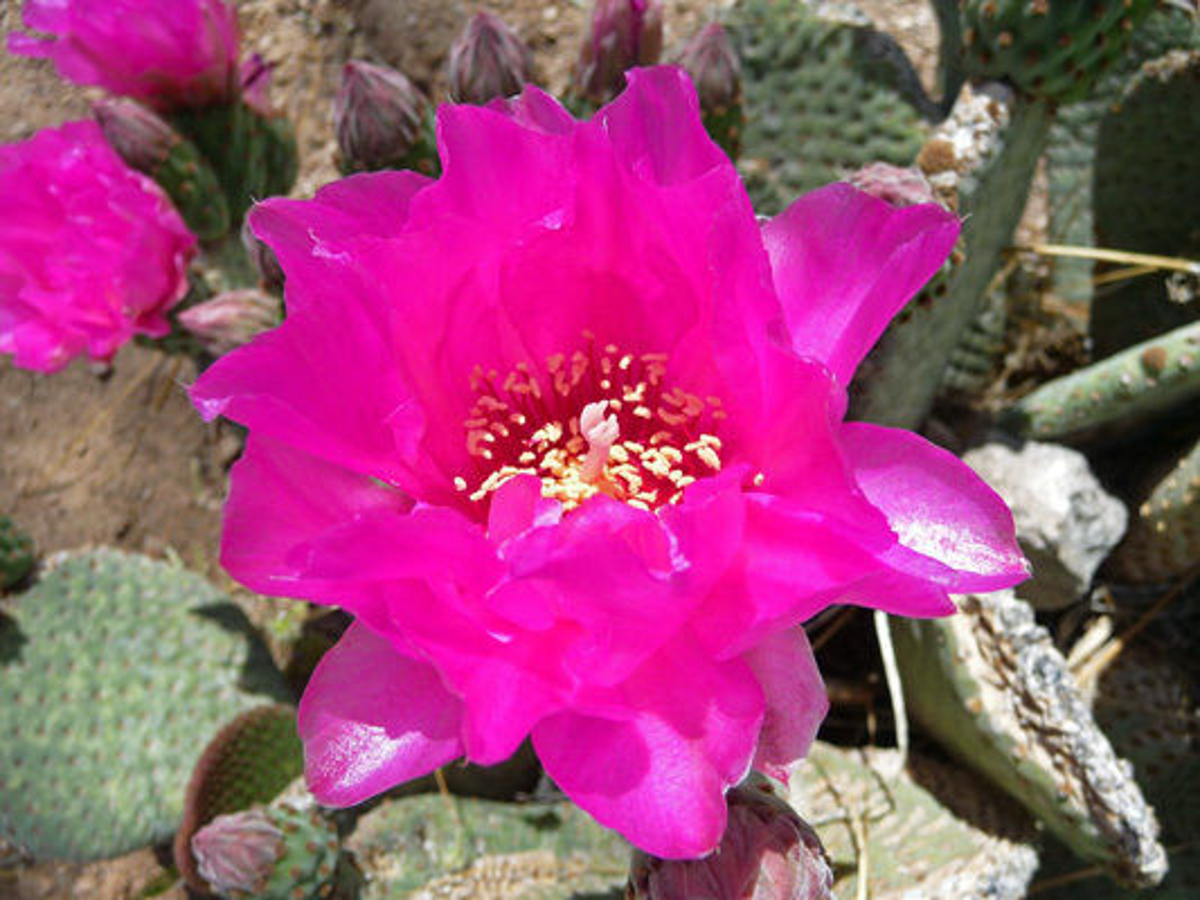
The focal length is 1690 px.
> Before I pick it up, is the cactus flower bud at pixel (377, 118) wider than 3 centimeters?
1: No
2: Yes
1
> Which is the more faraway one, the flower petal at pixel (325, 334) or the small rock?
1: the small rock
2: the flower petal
1
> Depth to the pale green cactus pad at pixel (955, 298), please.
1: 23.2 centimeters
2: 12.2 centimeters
1
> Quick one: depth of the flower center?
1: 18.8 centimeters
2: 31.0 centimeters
1
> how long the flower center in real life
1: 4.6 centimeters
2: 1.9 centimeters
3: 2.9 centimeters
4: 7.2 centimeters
3
